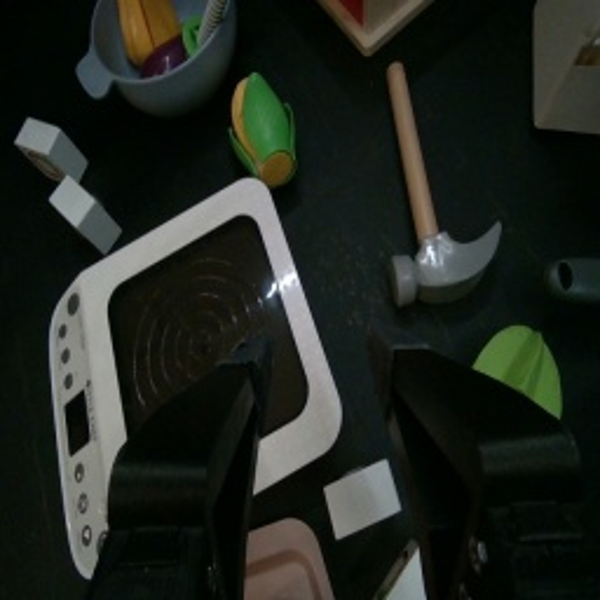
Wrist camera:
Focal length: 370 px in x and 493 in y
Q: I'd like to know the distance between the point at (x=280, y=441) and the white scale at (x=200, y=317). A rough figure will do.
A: roughly 9 cm
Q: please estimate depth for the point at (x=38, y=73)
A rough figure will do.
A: roughly 38 cm
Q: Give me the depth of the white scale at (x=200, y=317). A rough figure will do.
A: roughly 26 cm
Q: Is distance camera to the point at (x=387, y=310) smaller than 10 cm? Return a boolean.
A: false
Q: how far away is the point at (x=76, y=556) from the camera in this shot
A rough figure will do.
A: roughly 23 cm
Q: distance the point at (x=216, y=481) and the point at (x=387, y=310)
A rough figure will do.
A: roughly 20 cm
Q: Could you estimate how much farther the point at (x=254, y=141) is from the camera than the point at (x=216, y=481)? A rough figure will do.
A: roughly 19 cm
